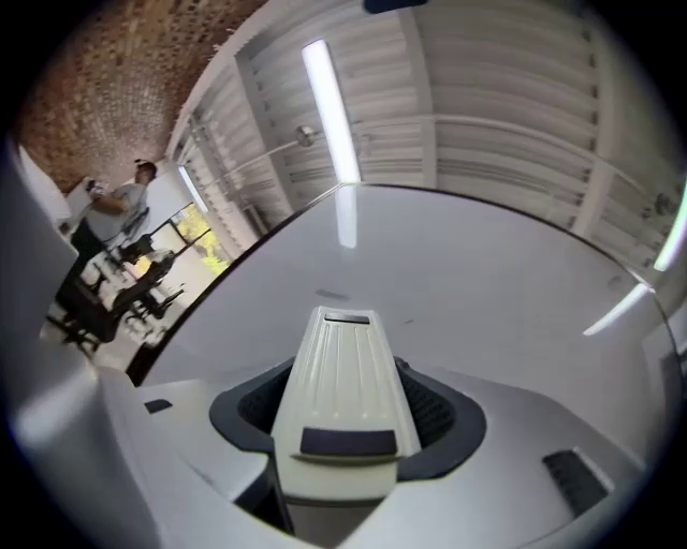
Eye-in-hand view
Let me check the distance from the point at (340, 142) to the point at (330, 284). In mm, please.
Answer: 1366 millimeters
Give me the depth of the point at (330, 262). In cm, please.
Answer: 21.2 centimeters
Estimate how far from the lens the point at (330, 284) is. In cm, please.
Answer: 18.5 centimeters
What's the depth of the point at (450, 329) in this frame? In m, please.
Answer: 0.127 meters
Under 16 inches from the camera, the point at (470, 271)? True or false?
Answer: true
